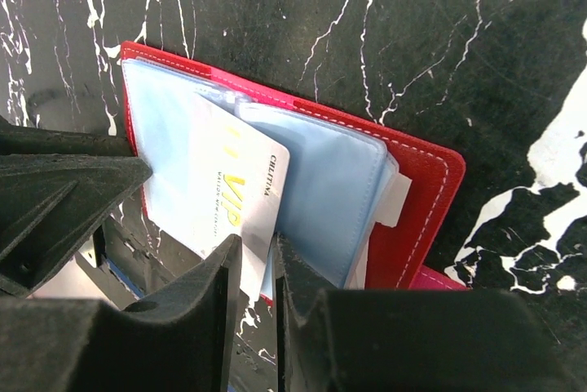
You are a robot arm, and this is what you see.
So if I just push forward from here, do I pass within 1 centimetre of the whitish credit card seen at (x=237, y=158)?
No.
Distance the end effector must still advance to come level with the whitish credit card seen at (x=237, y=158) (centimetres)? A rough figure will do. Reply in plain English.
The along-axis distance from the fingertips to the whitish credit card seen at (x=237, y=158) works out to 2 centimetres.
